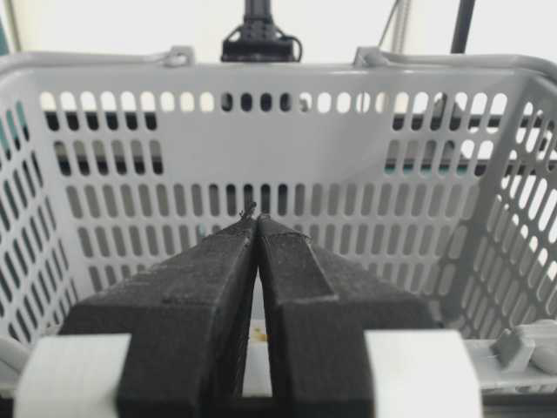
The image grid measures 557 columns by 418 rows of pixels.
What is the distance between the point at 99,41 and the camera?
1087mm

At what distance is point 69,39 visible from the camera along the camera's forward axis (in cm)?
109.2

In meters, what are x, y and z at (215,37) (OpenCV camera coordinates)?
(-0.102, -0.323, 1.060)

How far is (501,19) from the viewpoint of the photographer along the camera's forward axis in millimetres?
1051

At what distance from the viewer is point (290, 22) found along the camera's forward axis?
1029 millimetres

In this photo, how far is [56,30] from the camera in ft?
3.551

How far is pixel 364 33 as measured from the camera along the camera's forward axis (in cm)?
104.3

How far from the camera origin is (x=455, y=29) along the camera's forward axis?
41.08 inches

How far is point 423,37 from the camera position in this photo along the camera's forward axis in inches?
41.75

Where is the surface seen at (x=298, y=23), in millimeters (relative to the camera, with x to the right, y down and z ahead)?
(55, -340, 1030)

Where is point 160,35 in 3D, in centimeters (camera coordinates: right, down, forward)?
(-20.8, -32.9, 106.8)

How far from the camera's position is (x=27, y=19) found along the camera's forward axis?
1.071m
